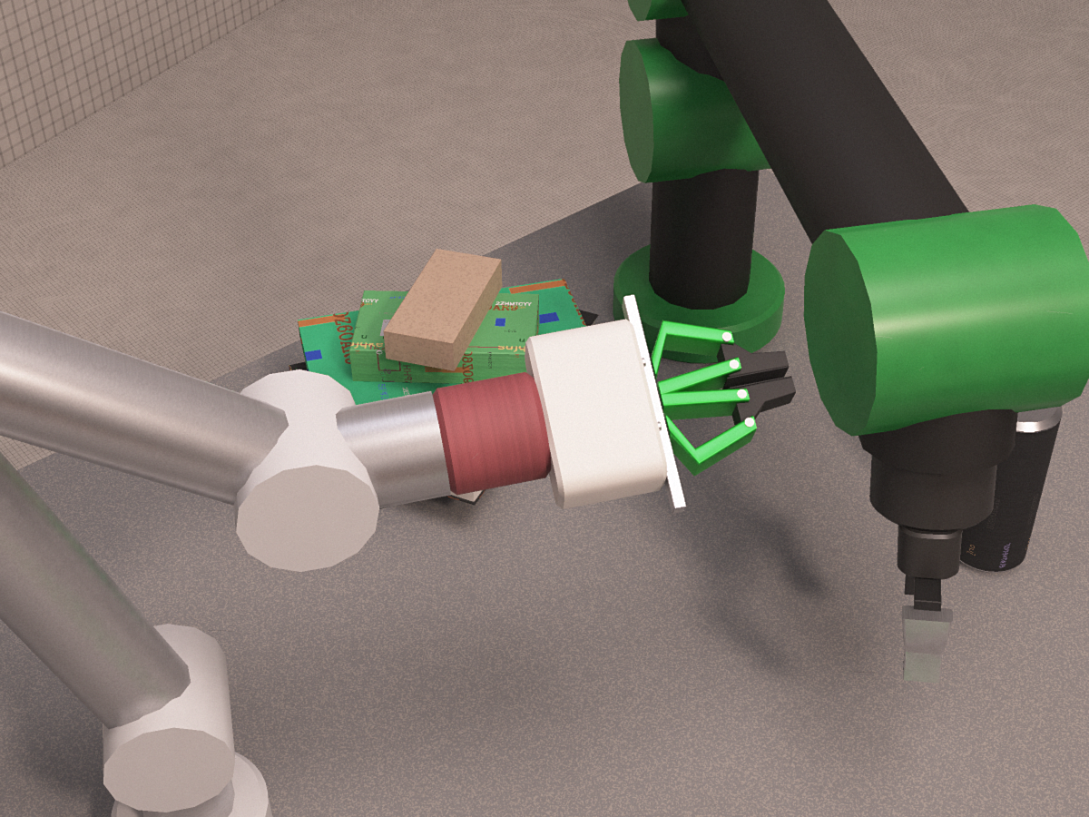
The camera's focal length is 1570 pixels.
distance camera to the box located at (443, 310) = 1.11 meters
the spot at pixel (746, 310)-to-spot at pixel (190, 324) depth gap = 1.58 meters
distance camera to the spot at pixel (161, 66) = 3.57 meters
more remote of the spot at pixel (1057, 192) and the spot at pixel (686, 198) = The spot at pixel (1057, 192)
